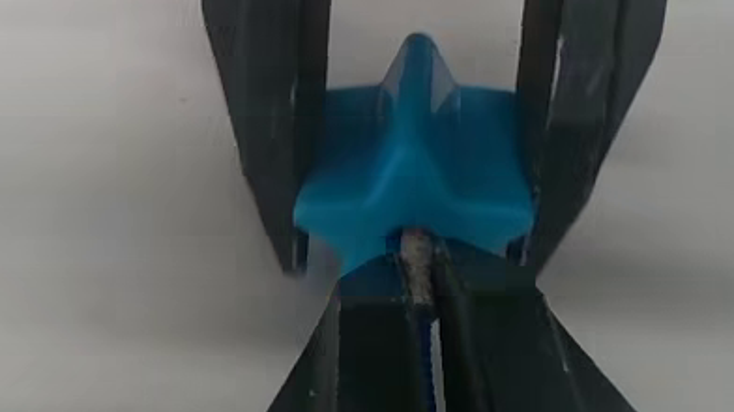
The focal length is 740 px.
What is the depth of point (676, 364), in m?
0.10
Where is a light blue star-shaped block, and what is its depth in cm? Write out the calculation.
Location: (420, 148)
Endpoints: (315, 162), (518, 135)
Size in pixels = sqrt((518 - 315)**2 + (162 - 135)**2) = 205 px
Physical size ~ 3.0 cm
Depth = focal length * physical size / size in pixels = 740 * 3.0 / 205 = 10.8 cm
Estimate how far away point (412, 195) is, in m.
0.10
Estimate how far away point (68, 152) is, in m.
0.13
